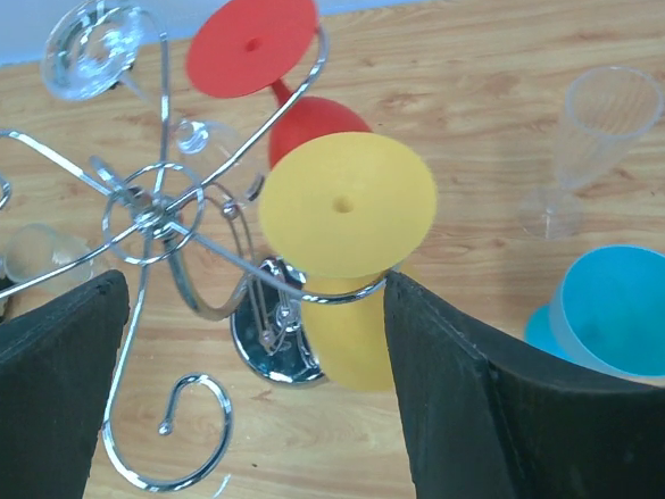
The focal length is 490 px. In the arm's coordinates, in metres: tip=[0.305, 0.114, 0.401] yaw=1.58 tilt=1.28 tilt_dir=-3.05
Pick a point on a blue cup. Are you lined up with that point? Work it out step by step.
Blue cup: at (626, 319)
Going straight down, the gripper lands at: (332, 346)
Offset right in the image ≈ 0.192 m
Offset up in the image ≈ 0.026 m
Image right, in the arm's axes = (cos(yaw), sin(yaw)) = (cos(1.58), sin(1.58)) = (-0.009, 1.000)
Image up, in the arm's axes = (-sin(yaw), cos(yaw)) = (-1.000, -0.009)
Move = offset right · image right + offset up · image up = 0.192 · (-0.009, 1.000) + 0.026 · (-1.000, -0.009) = (-0.028, 0.192) m
Target = tip + move = (0.305, 0.114) + (-0.028, 0.192) = (0.277, 0.306) m
Distance to move = √((-0.028)² + 0.192²) = 0.194 m
Lined up (within 0.02 m)? 0.194 ≥ 0.02, so no
